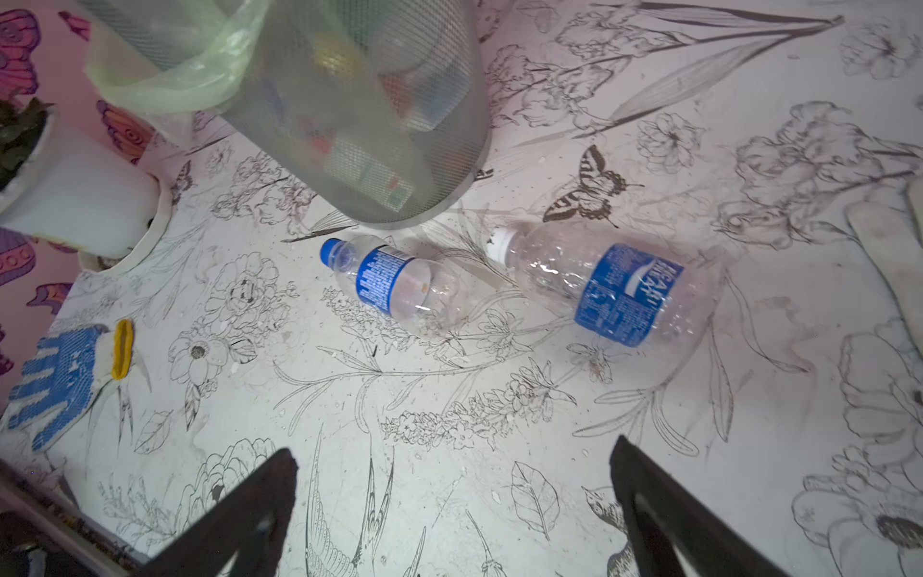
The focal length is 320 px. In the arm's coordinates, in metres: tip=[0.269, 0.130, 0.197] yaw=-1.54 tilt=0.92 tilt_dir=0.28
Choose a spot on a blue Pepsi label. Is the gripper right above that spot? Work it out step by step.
Blue Pepsi label: at (632, 279)
Spot straight below the gripper: (525, 448)
Gap right in the image ≈ 0.085 m
Gap up in the image ≈ 0.097 m
Image right, in the arm's axes = (cos(yaw), sin(yaw)) = (cos(-1.54), sin(-1.54)) = (0.031, -1.000)
Image up, in the arm's axes = (-sin(yaw), cos(yaw)) = (1.000, 0.031)
Move = gap right * image right + gap up * image up = 0.085 * (0.031, -1.000) + 0.097 * (1.000, 0.031) = (0.100, -0.082) m
Goal = tip + move = (0.269, 0.130) + (0.100, -0.082) = (0.369, 0.048) m
Distance to move = sqrt(0.100^2 + (-0.082)^2) = 0.129 m
Lined up (within 0.02 m)? 0.129 >= 0.02, so no
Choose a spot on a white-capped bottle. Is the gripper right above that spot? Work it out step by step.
White-capped bottle: at (601, 275)
Spot straight below the gripper: (525, 448)
Gap right in the image ≈ 0.066 m
Gap up in the image ≈ 0.104 m
Image right, in the arm's axes = (cos(yaw), sin(yaw)) = (cos(-1.54), sin(-1.54)) = (0.031, -1.000)
Image up, in the arm's axes = (-sin(yaw), cos(yaw)) = (1.000, 0.031)
Move = gap right * image right + gap up * image up = 0.066 * (0.031, -1.000) + 0.104 * (1.000, 0.031) = (0.106, -0.063) m
Goal = tip + move = (0.269, 0.130) + (0.106, -0.063) = (0.375, 0.067) m
Distance to move = sqrt(0.106^2 + (-0.063)^2) = 0.123 m
Lined up (within 0.02 m)? 0.123 >= 0.02, so no
